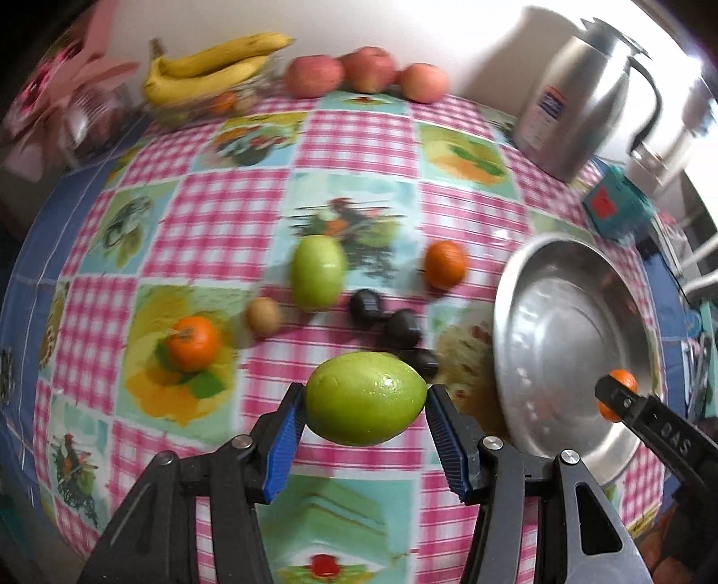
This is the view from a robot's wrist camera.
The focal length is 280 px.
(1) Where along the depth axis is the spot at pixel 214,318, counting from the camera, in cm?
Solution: approximately 18.0 centimetres
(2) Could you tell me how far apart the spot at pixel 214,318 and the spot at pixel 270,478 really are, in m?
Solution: approximately 0.147 metres
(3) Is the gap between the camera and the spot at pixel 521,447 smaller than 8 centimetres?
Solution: no
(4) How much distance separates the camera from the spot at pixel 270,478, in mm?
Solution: approximately 67 millimetres
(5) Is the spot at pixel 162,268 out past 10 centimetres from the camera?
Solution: yes
